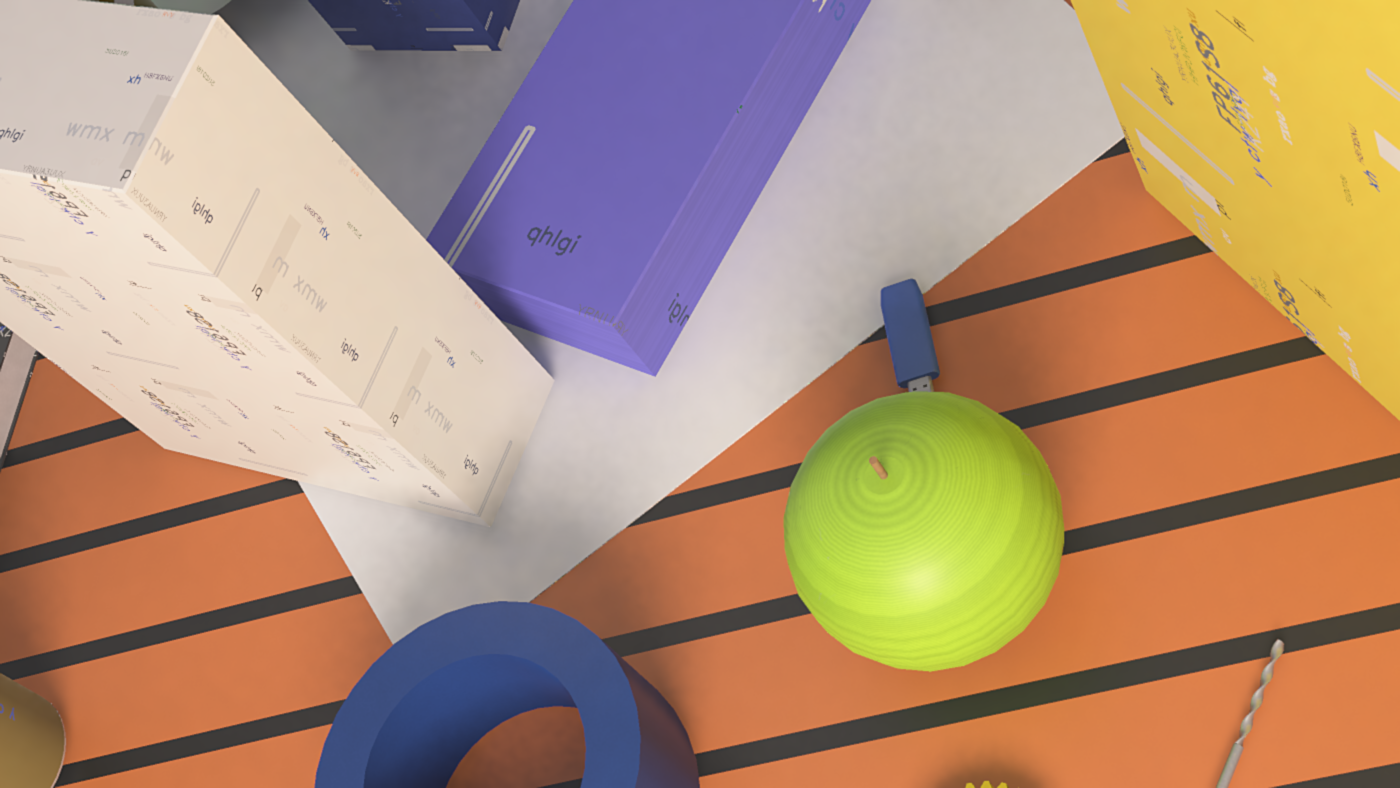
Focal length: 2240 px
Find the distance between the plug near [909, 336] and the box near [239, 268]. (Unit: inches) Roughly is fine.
9
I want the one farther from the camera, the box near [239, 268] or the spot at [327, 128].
spot at [327, 128]
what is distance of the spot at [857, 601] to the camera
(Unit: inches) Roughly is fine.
25
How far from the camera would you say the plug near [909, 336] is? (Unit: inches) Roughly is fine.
29
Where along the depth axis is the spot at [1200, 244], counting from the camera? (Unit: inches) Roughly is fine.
29
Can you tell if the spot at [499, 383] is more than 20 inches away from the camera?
yes
